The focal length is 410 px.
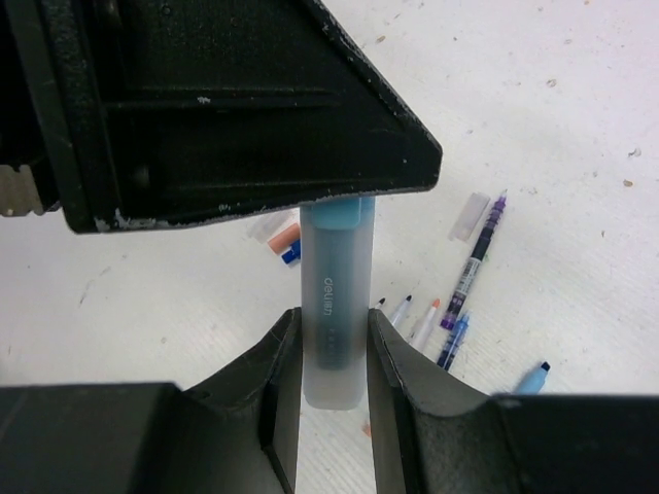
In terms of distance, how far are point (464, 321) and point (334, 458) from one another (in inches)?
5.47

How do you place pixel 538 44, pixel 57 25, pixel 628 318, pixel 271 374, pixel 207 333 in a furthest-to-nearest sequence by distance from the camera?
pixel 538 44, pixel 207 333, pixel 628 318, pixel 271 374, pixel 57 25

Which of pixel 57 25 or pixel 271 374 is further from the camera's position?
pixel 271 374

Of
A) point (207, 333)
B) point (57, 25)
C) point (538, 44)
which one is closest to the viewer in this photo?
point (57, 25)

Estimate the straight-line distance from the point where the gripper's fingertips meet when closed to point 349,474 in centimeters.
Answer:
19.9

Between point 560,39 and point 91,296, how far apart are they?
1.595ft

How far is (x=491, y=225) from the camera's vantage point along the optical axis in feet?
1.036

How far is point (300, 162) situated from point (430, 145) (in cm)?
3.6

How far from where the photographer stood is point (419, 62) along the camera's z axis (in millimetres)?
378

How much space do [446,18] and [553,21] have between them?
0.096 m

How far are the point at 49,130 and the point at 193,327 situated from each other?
0.296 metres

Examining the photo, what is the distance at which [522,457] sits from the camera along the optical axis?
0.107ft

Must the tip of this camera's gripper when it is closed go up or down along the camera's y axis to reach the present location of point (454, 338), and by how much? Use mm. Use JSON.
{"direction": "down", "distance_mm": 44}

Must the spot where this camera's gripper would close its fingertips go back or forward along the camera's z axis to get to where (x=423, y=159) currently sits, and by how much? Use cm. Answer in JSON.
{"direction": "back", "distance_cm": 4.1}

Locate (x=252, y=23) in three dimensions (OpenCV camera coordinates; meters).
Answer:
(-0.017, -0.047, 0.082)

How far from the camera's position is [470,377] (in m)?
0.294

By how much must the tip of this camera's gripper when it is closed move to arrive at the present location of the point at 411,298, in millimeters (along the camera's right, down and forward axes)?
(59, 18, 168)

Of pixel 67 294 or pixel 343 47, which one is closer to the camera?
pixel 343 47

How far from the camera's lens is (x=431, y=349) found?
0.303 m

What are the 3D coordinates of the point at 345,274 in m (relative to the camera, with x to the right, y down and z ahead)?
(0.002, 0.007, 0.131)

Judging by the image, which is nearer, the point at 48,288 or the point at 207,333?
the point at 207,333

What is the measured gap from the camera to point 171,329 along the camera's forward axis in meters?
0.346

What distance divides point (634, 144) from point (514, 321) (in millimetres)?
176

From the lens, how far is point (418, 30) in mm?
389

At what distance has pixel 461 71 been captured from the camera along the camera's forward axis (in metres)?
0.367

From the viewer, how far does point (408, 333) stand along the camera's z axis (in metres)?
0.310

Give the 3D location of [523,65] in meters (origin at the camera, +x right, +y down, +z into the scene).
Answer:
(0.166, -0.168, 0.358)
